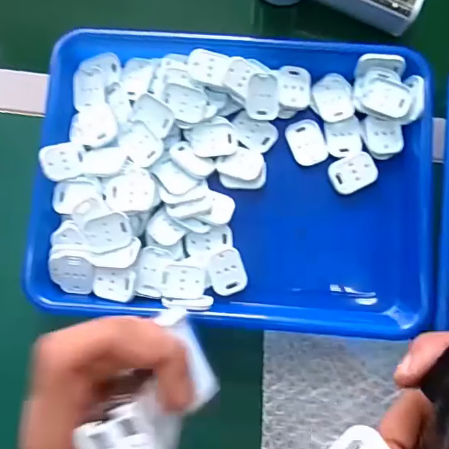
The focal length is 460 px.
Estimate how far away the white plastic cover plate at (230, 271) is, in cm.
39.0
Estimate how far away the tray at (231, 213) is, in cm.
39.3
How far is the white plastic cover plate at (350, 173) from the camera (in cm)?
40.0
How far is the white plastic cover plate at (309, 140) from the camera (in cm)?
40.8
